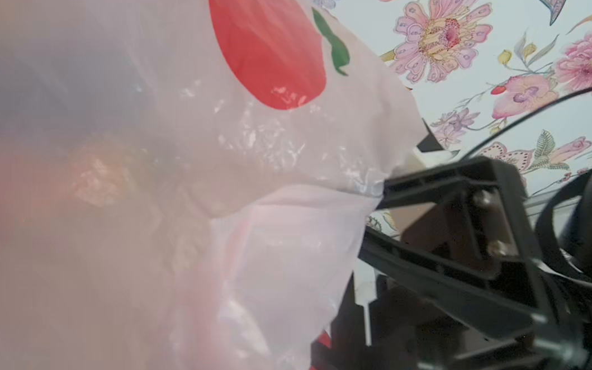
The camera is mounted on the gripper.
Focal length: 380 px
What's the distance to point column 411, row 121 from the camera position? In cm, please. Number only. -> 17.3
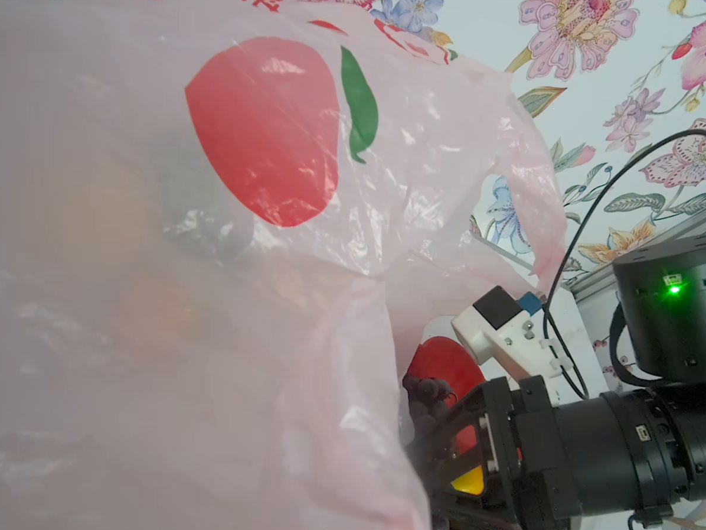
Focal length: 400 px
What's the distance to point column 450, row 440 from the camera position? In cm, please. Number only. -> 21.3
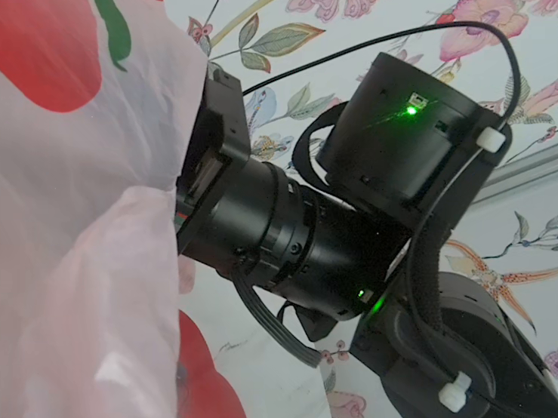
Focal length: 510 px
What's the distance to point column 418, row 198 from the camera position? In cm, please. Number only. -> 25.6
